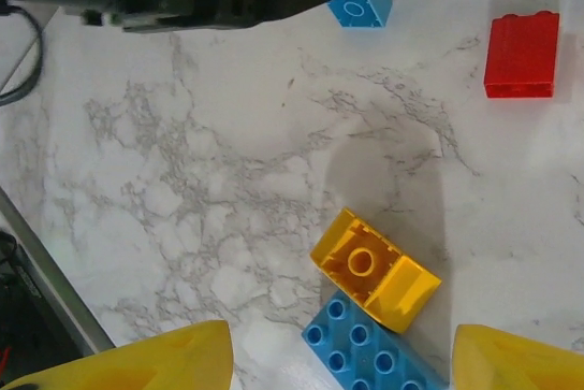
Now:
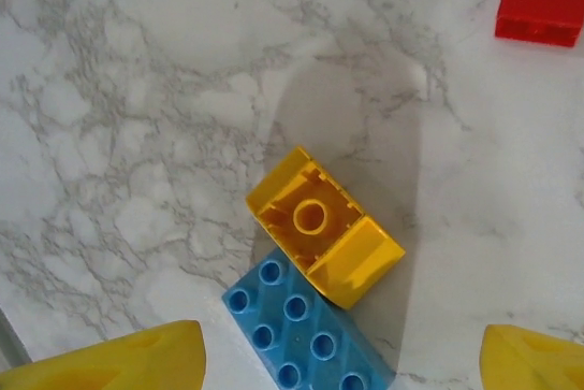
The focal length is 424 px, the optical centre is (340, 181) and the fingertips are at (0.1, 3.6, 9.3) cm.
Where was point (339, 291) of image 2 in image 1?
[392, 318]
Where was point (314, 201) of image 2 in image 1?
[362, 249]
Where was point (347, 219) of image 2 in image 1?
[389, 260]
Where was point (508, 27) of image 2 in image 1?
[495, 90]
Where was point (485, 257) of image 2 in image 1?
[508, 276]
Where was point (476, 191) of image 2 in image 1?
[492, 224]
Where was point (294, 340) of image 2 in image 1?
[361, 362]
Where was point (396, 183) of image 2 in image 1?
[427, 226]
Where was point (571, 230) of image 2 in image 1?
[575, 244]
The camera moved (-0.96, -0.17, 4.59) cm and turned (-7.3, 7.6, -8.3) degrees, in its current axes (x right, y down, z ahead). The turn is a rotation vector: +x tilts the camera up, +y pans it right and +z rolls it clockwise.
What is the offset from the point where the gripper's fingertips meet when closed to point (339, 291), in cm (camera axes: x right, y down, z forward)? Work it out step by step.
Match in image 1: (392, 318)
Lens distortion: small
Without the rotation = (392, 318) rotated by (7.3, -7.6, 8.3) degrees = (319, 262)
Parallax in y = 262 - 291 = -29 px
Pixels from centre = 262 - 181 = 81 px
Depth = (focal length * move down - pixels from centre * move ahead) / parallax = (424 * (-0.17) - 81 * 4.59) / (-29) = (-72.08 - 371.79) / (-29) = -443.87 / (-29) = 15.3 cm
Right of the camera = (x - centre x) * depth / focal length = (339 - 340) * 15.3 / 424 = 0.0 cm
Down from the camera = (y - centre y) * depth / focal length = (291 - 181) * 15.3 / 424 = 4.0 cm
Offset = (right, down, depth) - fingertips = (0.0, 4.0, 15.3) - (0.1, 3.6, 9.3) = (-0.1, 0.4, 6.0) cm
If I closed now, would that point be between the fingertips? no
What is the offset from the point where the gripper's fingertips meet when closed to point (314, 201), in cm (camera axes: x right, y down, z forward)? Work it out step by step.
Match in image 1: (362, 249)
Lens distortion: small
Without the rotation = (362, 249) rotated by (7.3, -7.6, 8.3) degrees = (300, 193)
Parallax in x = 300 - 314 = -14 px
Pixels from centre = 300 - 340 = -40 px
Depth = (focal length * move right - pixels from centre * move ahead) / parallax = (424 * (-0.96) - (-40) * 4.59) / (-14) = (-407.04 - (-183.6)) / (-14) = -223.44 / (-14) = 16.0 cm
Right of the camera = (x - centre x) * depth / focal length = (314 - 340) * 16.0 / 424 = -1.0 cm
Down from the camera = (y - centre y) * depth / focal length = (201 - 181) * 16.0 / 424 = 0.8 cm
Offset = (right, down, depth) - fingertips = (-1.0, 0.8, 16.0) - (0.1, 3.6, 9.3) = (-1.1, -2.8, 6.7) cm
If I closed now, would that point be between the fingertips? no
